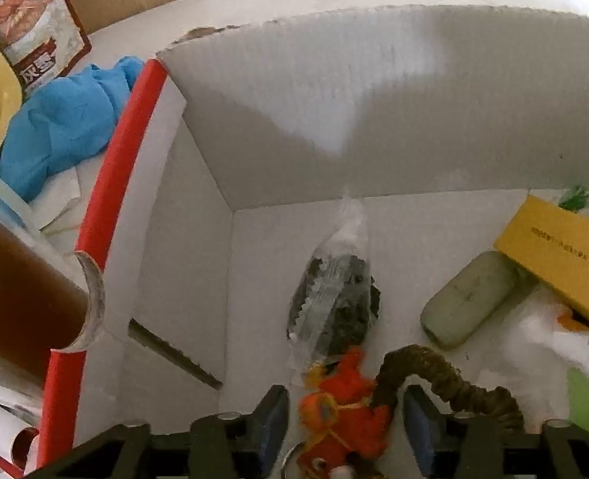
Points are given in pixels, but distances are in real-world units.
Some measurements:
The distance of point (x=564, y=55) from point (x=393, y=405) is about 0.16 m.
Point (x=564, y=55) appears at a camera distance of 0.14 m.
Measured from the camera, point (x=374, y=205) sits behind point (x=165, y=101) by 0.07 m.
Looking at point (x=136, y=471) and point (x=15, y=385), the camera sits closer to point (x=136, y=471).
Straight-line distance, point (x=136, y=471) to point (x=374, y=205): 0.18 m.
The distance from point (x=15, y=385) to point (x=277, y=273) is 0.14 m.
